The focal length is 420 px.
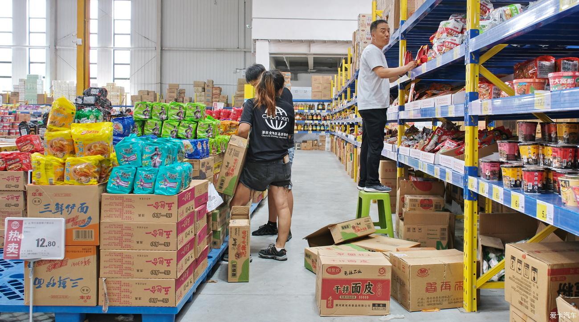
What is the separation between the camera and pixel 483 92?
8.27 feet

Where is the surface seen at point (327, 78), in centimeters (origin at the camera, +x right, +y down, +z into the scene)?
(154, -334, 1697)

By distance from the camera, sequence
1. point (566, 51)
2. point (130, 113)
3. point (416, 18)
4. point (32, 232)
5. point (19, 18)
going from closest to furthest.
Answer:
1. point (32, 232)
2. point (566, 51)
3. point (416, 18)
4. point (130, 113)
5. point (19, 18)

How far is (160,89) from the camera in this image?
21812 mm

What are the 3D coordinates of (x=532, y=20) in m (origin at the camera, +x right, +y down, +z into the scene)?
(1.01, -0.58, 1.75)

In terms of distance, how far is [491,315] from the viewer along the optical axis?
232cm

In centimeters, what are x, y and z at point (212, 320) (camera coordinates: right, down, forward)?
(-42, 87, 229)

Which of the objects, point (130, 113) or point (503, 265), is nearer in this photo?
point (503, 265)

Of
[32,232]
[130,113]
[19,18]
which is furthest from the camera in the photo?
[19,18]

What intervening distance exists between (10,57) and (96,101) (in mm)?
22482

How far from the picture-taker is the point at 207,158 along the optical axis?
3.44 metres

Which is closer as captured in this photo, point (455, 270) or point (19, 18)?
point (455, 270)

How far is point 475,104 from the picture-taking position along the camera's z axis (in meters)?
2.35

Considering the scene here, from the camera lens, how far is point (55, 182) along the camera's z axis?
2.23 m

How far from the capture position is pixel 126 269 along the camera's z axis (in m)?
2.21

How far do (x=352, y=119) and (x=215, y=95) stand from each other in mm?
12914

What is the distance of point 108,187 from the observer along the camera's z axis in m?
2.24

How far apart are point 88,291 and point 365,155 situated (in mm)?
2742

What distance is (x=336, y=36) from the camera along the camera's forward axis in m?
14.1

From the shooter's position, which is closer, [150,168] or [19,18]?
[150,168]

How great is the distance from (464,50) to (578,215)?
4.33 feet

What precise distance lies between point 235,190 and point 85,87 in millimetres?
10018

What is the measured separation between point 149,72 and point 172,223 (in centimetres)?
2109
